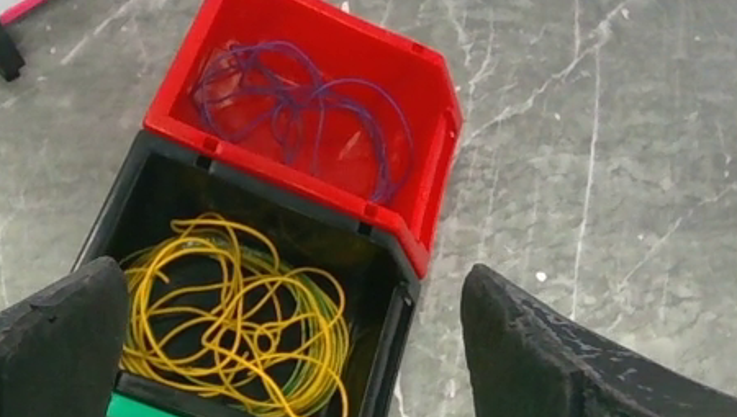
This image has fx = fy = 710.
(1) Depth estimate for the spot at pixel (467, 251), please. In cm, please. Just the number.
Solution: 48.0
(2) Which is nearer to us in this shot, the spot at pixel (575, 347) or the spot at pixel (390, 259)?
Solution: spot at pixel (575, 347)
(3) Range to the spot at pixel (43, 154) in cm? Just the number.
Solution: 39.5
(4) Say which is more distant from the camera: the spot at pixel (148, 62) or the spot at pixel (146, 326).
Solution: spot at pixel (148, 62)
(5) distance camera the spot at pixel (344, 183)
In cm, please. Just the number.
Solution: 45.7
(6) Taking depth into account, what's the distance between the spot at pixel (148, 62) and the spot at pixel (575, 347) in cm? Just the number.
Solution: 39.3
